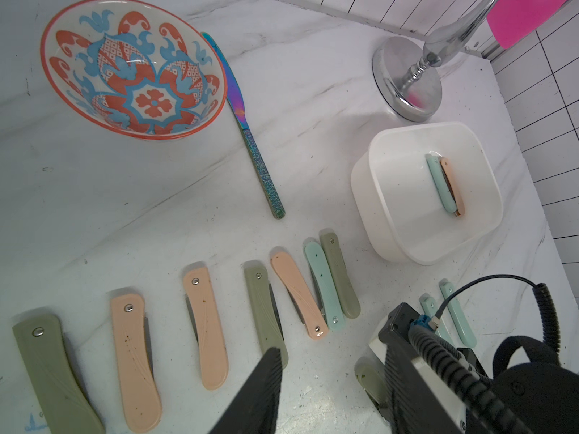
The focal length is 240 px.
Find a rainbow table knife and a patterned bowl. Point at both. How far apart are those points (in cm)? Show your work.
Rainbow table knife: pixel (251, 138), depth ≈ 28.2 cm
Patterned bowl: pixel (134, 71), depth ≈ 23.4 cm
Gap in the image plane ≈ 10.9 cm
Depth gap = 28.2 − 23.4 = 4.8 cm
Total distance = √(gap in the image plane² + depth gap²) = √(10.9² + 4.8²) = 11.9 cm
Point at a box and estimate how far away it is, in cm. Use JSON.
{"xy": [371, 210], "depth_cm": 29.7}
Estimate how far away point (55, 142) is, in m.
0.205
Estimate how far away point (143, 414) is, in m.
0.186
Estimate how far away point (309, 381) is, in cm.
25.6
